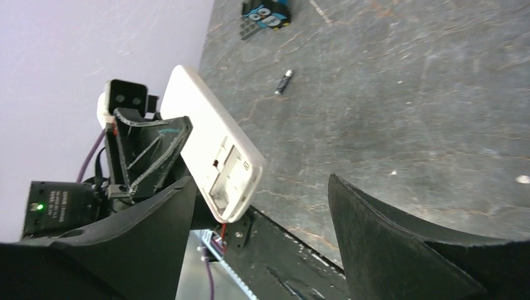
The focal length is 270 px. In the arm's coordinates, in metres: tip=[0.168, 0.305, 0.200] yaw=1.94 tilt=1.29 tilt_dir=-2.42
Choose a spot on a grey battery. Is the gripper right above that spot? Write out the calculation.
Grey battery: pixel (289, 73)
Where the gripper would land: (406, 196)
Error right in the picture ≈ -0.142 m
Error up in the picture ≈ 0.192 m
Picture right, in the arm's axes = (cos(yaw), sin(yaw)) = (cos(1.94), sin(1.94)) = (-0.361, 0.933)
Picture up, in the arm's axes = (-sin(yaw), cos(yaw)) = (-0.933, -0.361)
Move = error right × picture right + error up × picture up = -0.142 × (-0.361, 0.933) + 0.192 × (-0.933, -0.361) = (-0.128, -0.202) m
New position = tip + move = (0.168, 0.305) + (-0.128, -0.202) = (0.040, 0.103) m
Distance to move = √((-0.128)² + (-0.202)²) = 0.239 m
Lined up (within 0.02 m)? 0.239 ≥ 0.02, so no
